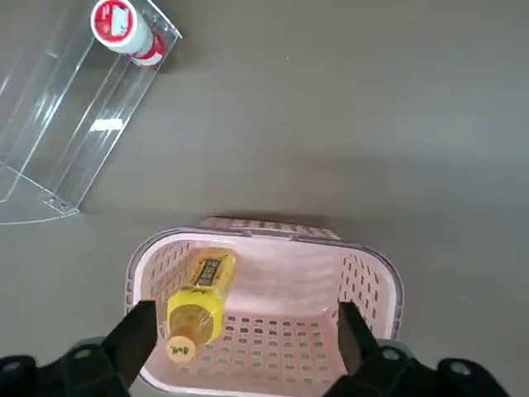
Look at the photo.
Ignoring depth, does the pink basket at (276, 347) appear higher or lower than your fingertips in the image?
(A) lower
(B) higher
(A)
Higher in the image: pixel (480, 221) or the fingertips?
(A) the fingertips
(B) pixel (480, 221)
(B)
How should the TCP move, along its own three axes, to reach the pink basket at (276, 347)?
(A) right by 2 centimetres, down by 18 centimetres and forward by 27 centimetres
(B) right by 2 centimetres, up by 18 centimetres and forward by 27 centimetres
(A)
